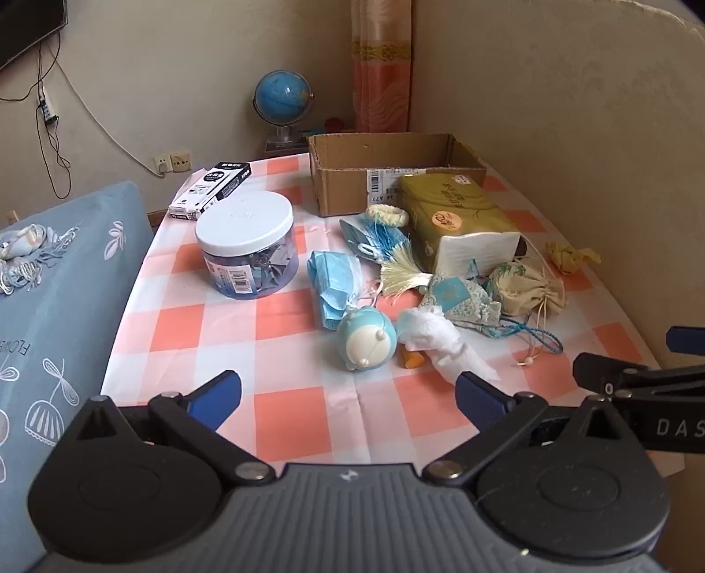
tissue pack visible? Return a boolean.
True

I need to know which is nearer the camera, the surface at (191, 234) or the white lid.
The white lid

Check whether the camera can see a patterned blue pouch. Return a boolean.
True

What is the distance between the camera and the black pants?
No black pants in this image

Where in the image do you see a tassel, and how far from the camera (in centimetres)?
(399, 269), 32.2 cm

